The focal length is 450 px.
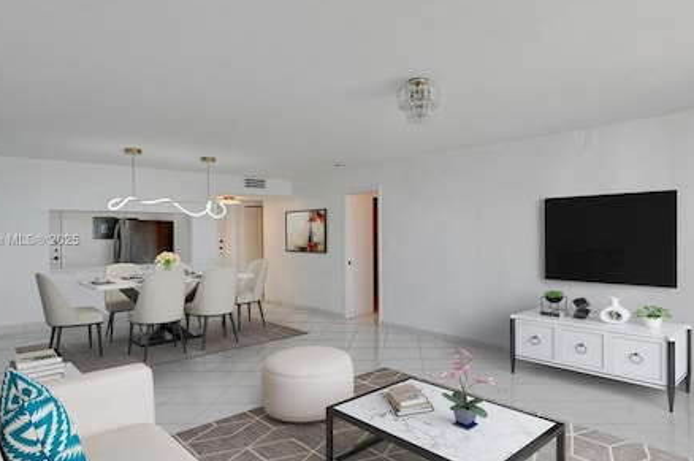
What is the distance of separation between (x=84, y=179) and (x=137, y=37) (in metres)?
4.85

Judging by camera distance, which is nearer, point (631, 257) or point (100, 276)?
point (631, 257)

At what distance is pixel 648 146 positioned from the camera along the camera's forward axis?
3.63m

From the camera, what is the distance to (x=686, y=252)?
11.2 feet

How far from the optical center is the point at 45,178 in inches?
245

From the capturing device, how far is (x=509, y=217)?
4651 mm

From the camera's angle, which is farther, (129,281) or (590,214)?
(129,281)

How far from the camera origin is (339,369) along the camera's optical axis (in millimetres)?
3094

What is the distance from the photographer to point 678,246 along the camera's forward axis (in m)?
3.46

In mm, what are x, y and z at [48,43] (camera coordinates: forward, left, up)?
(2464, 1524, 962)

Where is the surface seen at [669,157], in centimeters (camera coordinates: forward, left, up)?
(351, -270, 61)

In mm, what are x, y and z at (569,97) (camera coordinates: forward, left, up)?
(3138, -1634, 968)

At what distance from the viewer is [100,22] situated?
7.25 feet

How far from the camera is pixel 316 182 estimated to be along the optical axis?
743cm

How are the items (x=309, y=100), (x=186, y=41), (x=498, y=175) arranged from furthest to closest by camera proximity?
(x=498, y=175) → (x=309, y=100) → (x=186, y=41)

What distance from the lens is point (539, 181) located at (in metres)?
4.39

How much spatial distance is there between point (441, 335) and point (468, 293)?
682mm

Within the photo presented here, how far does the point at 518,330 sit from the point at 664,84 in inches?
89.8

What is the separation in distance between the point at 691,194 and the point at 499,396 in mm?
2264

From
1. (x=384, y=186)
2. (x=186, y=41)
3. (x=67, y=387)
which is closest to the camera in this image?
(x=67, y=387)

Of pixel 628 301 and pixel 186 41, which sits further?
pixel 628 301

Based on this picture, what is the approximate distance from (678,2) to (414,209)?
3.99 m

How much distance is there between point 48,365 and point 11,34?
1.77 meters
